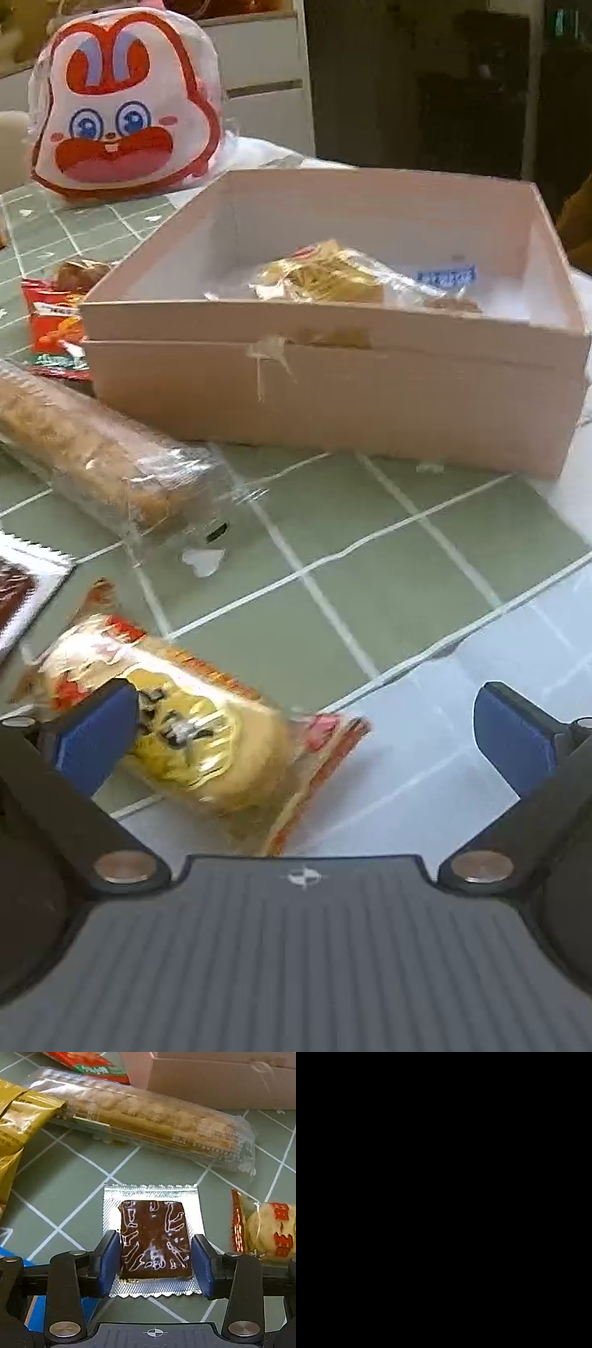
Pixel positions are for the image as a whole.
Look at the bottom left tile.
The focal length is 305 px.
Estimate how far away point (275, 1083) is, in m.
0.241
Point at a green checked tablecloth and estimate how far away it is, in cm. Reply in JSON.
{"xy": [72, 1179], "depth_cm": 18.7}
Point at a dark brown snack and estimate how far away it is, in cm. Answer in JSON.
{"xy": [153, 1240], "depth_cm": 15.6}
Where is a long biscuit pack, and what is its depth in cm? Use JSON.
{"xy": [145, 1114], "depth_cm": 19.8}
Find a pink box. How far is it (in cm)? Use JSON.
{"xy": [234, 1077], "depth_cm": 22.4}
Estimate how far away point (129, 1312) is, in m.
0.145
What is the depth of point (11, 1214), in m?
0.163
